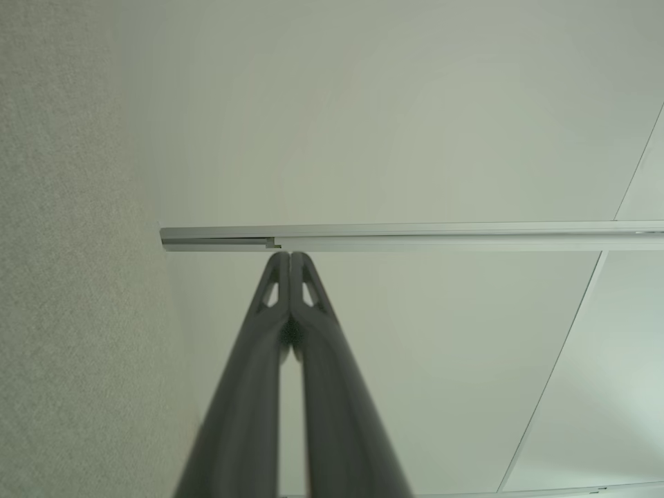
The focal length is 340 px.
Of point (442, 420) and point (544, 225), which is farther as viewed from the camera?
point (442, 420)

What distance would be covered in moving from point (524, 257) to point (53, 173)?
2.913 ft

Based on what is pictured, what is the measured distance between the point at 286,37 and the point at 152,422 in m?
0.606

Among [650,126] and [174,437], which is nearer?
[174,437]

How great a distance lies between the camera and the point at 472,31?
1.952ft

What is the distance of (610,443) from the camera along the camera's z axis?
1.121m

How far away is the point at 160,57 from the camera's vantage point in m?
0.557

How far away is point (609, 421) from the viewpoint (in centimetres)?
107.2

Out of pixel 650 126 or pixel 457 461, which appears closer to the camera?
pixel 650 126

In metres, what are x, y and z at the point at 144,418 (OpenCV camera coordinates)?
(-0.189, 0.171, 0.330)

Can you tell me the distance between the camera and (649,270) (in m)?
0.824

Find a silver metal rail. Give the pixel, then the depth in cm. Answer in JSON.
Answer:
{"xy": [445, 235], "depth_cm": 78.0}

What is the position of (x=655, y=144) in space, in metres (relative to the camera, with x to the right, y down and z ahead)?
(0.655, -0.213, 0.717)

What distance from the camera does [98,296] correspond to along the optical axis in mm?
255

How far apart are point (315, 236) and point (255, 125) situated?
0.264 metres

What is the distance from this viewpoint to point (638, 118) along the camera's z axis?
69.1 centimetres

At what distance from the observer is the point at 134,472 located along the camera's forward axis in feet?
1.008

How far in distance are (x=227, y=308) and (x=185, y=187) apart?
320mm
